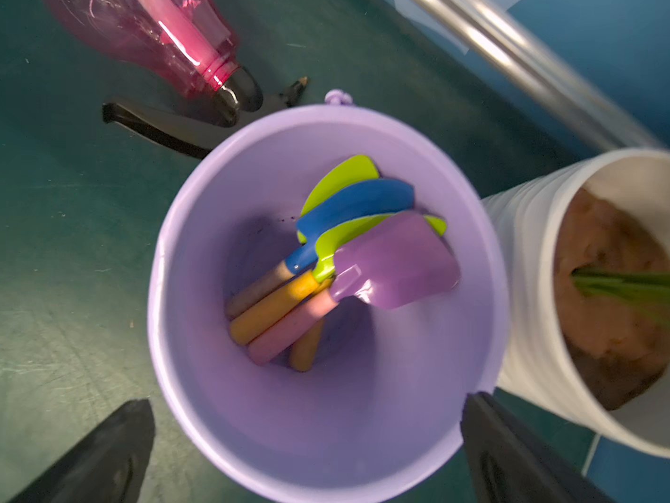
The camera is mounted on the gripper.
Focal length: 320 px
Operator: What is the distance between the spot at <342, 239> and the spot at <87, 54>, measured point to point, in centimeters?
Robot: 34.9 centimeters
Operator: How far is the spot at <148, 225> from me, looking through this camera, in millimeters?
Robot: 316 millimeters
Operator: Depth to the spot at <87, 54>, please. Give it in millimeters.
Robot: 316 millimeters
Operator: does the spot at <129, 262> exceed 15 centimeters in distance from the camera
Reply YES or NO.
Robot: YES
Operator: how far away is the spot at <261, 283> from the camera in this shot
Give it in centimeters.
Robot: 29.4 centimeters
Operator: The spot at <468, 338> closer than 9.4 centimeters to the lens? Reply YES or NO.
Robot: NO
